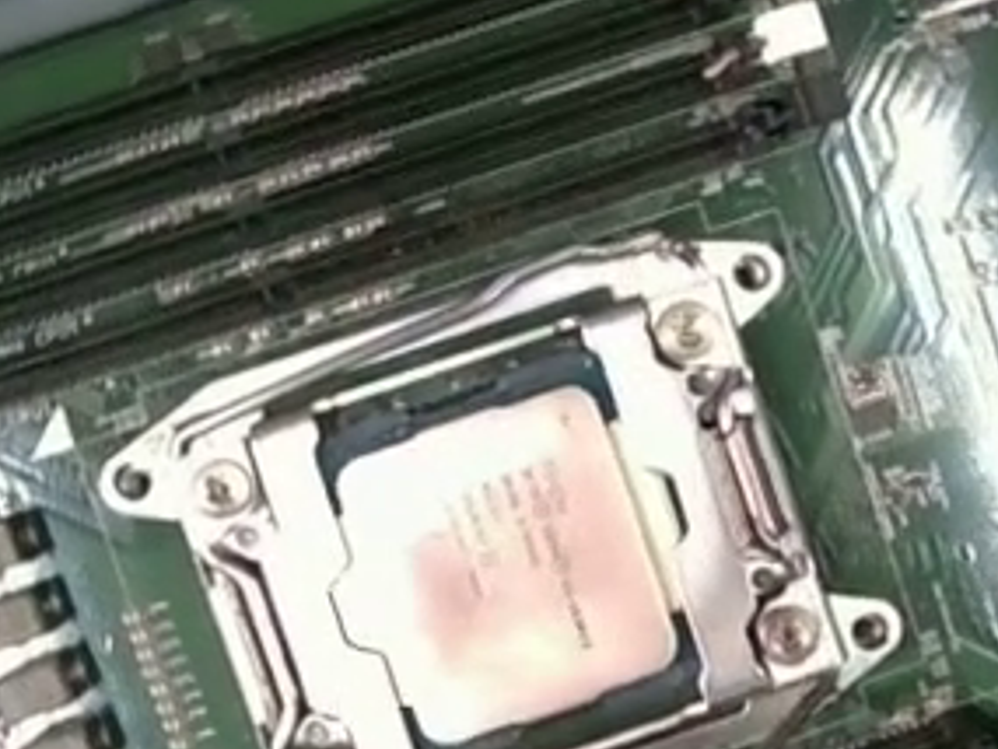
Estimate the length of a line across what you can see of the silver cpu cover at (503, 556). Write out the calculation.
Physical size ≈ 8.2 cm
Endpoints: (231, 655), (774, 458)
Apparent size = √((774 - 231)² + (655 - 458)²) = 578 px
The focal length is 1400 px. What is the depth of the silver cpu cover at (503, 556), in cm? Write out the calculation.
Depth = focal length × physical size / apparent size = 1400 × 8.2 / 578 = 19.9 cm
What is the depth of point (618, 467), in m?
0.196
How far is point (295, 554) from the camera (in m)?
0.195
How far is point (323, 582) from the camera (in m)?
0.195
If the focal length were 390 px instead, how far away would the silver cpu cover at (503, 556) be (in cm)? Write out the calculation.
Depth = focal length × physical size / apparent size = 390 × 8.2 / 578 = 5.5 cm
